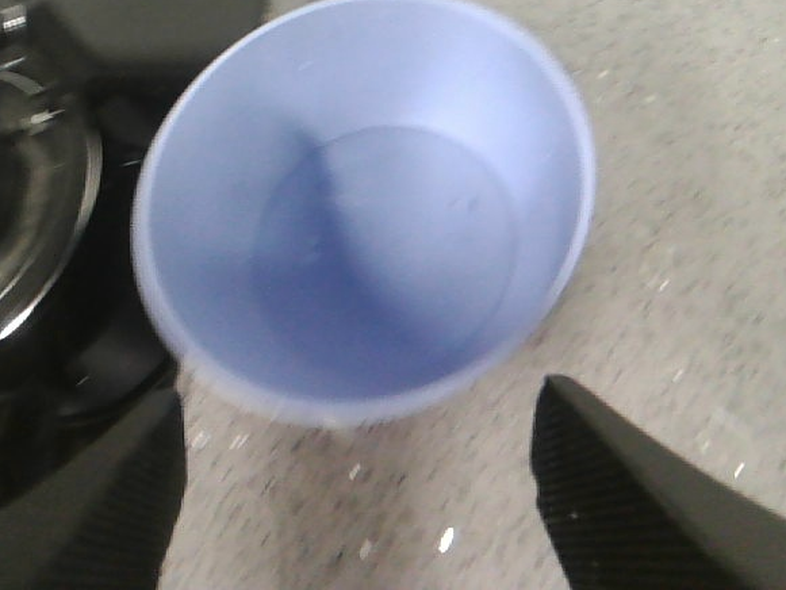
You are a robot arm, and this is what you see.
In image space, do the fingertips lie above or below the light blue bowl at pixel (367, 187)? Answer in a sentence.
The fingertips appear below the light blue bowl at pixel (367, 187) in the picture.
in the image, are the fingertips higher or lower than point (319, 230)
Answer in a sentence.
In the image, the fingertips appear lower than point (319, 230).
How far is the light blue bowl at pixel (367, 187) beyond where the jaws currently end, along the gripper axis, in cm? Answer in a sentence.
Ignoring sideways offset, the light blue bowl at pixel (367, 187) is ahead of the fingertips along the approach axis by 16.6 cm.
